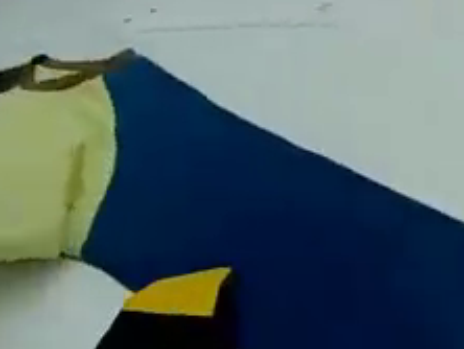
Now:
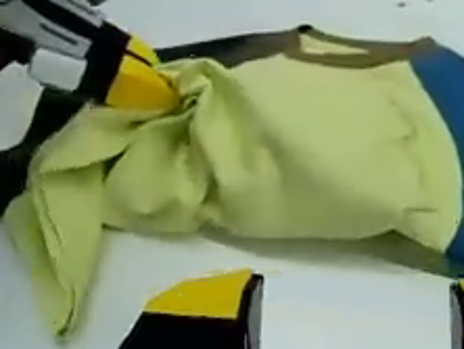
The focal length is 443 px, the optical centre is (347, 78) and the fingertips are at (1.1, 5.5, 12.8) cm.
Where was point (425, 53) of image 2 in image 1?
[120, 66]
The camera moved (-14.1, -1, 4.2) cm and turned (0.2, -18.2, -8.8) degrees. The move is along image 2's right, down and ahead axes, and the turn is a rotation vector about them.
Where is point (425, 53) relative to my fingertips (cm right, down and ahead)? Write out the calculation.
Same point in image 1: (120, 66)
Lens distortion: too large to triangulate
Estimated depth ~ 36.6 cm
Right of the camera = (x - centre x) * depth / focal length = (425 - 347) * 36.6 / 443 = 6.4 cm
Down from the camera = (y - centre y) * depth / focal length = (53 - 78) * 36.6 / 443 = -2.1 cm
From the fingertips = (right, down, depth) - fingertips = (6.4, -2.1, 36.6) - (1.1, 5.5, 12.8) = (5.3, -7.6, 23.8) cm
Would closing now pinch that exact spot? no
